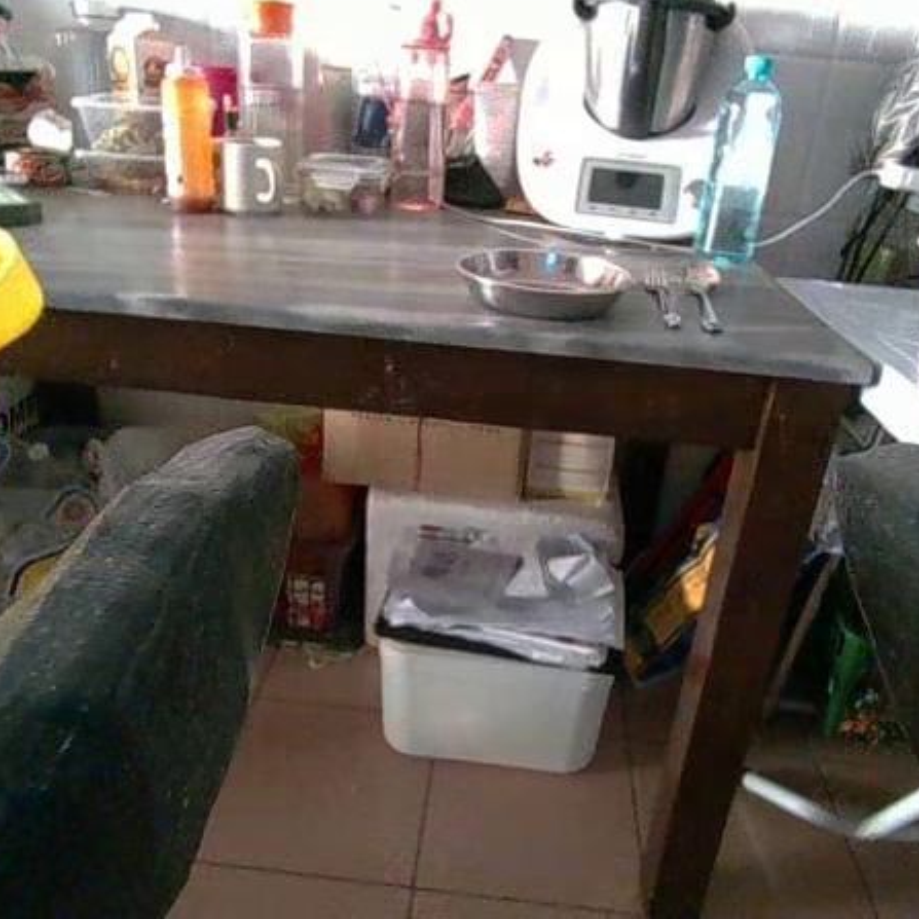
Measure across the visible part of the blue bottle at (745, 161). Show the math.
Actual size ≈ 6.4 cm
Endpoints: (714, 155), (770, 166)
Apparent size = √((770 − 714)² + (166 − 155)²) = 57 px
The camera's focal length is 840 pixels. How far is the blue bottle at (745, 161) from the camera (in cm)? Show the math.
Depth = focal length × actual size ÷ apparent size = 840 × 6.4 ÷ 57 = 94.3 cm
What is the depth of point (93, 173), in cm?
110.7
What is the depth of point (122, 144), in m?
1.092
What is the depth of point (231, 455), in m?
0.087
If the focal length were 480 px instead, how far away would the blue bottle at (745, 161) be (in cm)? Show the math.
Depth = focal length × actual size ÷ apparent size = 480 × 6.4 ÷ 57 = 53.9 cm
